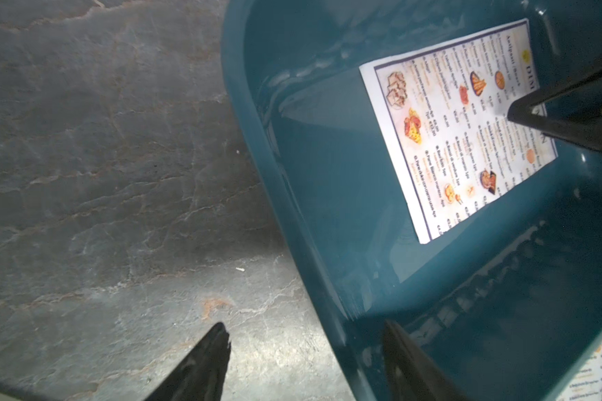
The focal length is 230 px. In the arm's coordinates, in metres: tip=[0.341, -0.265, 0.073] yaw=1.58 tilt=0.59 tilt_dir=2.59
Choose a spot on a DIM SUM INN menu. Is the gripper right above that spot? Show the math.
DIM SUM INN menu: at (443, 91)
Spot straight below the gripper: (272, 278)
Offset right in the picture ≈ 0.144 m
Offset up in the picture ≈ 0.136 m
Picture right, in the arm's axes = (cos(yaw), sin(yaw)) = (cos(1.58), sin(1.58)) = (-0.009, 1.000)
Picture up, in the arm's axes = (-sin(yaw), cos(yaw)) = (-1.000, -0.009)
Move = offset right × picture right + offset up × picture up = 0.144 × (-0.009, 1.000) + 0.136 × (-1.000, -0.009) = (-0.137, 0.143) m
Target = tip + move = (0.341, -0.265) + (-0.137, 0.143) = (0.204, -0.122) m
Length of the move = √((-0.137)² + 0.143²) = 0.198 m
Lined up (within 0.02 m)? 0.198 ≥ 0.02, so no
